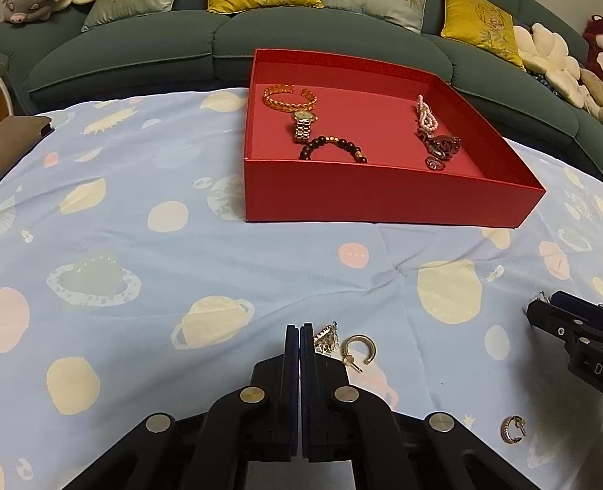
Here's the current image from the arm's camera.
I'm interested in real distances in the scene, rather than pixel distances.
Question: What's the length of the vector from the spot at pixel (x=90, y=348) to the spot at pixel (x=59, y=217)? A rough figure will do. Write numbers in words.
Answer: one hundred twenty-one millimetres

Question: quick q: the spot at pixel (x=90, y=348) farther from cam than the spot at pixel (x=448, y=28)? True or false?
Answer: false

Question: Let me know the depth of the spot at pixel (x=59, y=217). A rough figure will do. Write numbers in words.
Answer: one hundred eighty-one millimetres

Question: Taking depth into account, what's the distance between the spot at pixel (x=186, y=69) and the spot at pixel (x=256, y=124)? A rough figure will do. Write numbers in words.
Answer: six hundred forty-three millimetres

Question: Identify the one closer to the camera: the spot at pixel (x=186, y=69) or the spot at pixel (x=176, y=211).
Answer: the spot at pixel (x=176, y=211)

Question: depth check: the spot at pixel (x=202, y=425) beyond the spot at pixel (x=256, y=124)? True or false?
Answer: false

